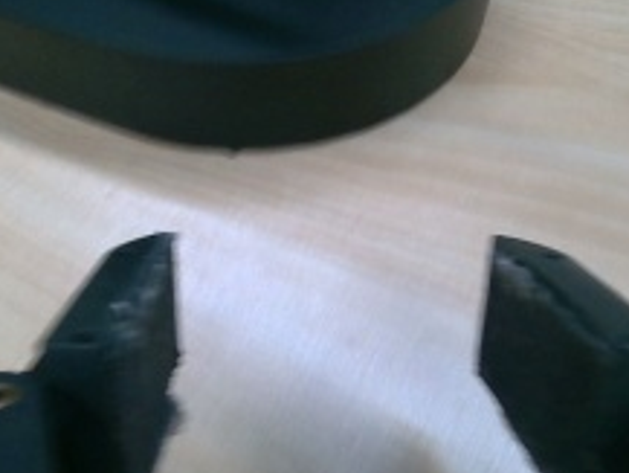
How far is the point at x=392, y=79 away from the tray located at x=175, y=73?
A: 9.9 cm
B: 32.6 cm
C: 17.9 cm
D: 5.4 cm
D

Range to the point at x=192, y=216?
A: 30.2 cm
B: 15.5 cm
B

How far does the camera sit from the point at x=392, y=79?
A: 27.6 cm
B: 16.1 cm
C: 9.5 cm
B

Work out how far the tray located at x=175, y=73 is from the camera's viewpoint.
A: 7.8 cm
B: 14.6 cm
B

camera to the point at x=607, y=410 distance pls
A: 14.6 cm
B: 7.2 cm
B

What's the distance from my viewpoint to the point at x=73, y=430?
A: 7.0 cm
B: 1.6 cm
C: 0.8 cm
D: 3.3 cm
A

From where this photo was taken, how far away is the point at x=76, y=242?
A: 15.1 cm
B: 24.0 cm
A

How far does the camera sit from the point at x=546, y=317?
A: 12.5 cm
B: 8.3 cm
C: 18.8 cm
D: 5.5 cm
B

